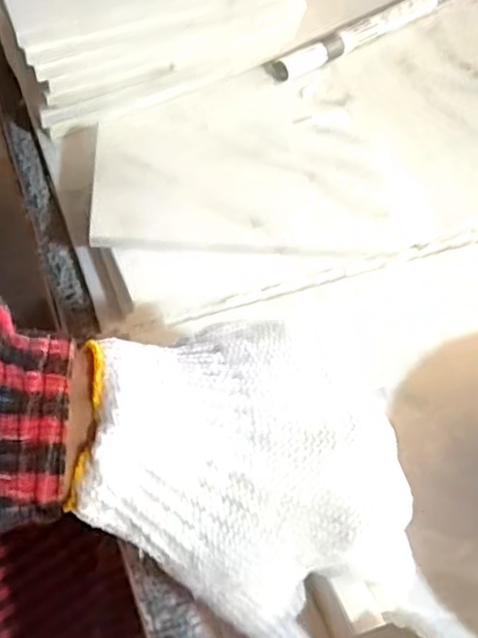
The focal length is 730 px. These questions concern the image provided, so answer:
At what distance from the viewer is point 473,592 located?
32.8 centimetres

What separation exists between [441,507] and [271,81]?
0.248 m

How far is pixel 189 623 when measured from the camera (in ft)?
1.017

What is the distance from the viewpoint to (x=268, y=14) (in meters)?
0.393

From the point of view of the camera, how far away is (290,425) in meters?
0.234

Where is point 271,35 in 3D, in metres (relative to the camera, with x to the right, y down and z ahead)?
(0.017, -0.163, 0.417)

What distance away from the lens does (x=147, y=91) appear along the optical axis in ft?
1.328

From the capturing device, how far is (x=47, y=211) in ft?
1.253

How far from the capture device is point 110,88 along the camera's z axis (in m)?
0.382

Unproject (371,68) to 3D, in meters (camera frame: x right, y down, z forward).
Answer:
(0.077, -0.152, 0.451)

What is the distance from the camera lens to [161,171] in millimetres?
359

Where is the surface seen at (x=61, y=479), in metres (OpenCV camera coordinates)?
(-0.053, 0.047, 0.212)

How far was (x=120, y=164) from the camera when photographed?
1.181 ft

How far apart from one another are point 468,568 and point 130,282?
191mm

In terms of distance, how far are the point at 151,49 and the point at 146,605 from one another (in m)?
0.268

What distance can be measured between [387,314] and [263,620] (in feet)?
0.582

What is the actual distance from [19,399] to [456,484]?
21.2 centimetres
